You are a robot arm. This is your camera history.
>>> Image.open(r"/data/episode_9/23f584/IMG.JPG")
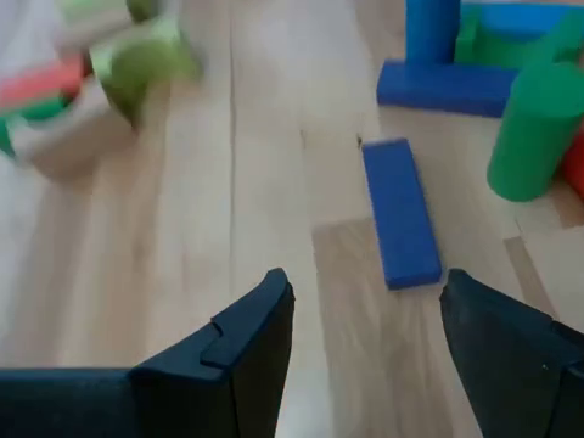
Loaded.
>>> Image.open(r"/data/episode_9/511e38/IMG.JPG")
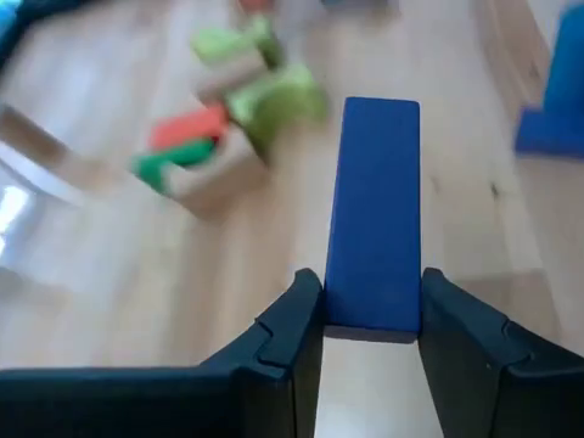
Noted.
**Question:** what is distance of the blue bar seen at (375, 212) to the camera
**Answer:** 0.109 m.

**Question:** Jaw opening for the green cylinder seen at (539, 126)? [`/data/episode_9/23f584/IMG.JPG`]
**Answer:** 0.028 m.

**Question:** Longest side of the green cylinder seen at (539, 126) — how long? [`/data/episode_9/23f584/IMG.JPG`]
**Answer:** 0.064 m.

